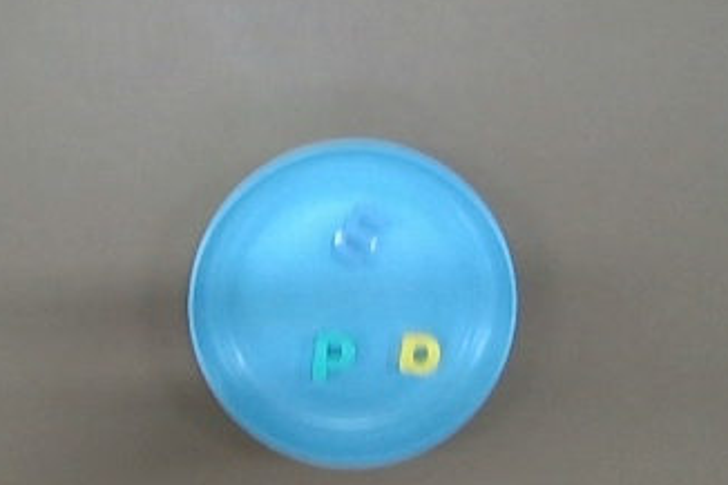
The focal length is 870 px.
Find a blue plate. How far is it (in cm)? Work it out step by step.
Position in the image: (356, 282)
Edge pixels: (352, 141), (352, 466)
Apparent size = 466 - 141 = 325 px
True size ≈ 19.8 cm
Distance from the camera = focal length × true size / apparent size = 870 × 19.8 / 325 = 53.0 cm
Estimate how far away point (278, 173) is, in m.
0.52
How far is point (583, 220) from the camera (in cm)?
54.4
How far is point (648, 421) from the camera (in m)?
0.55
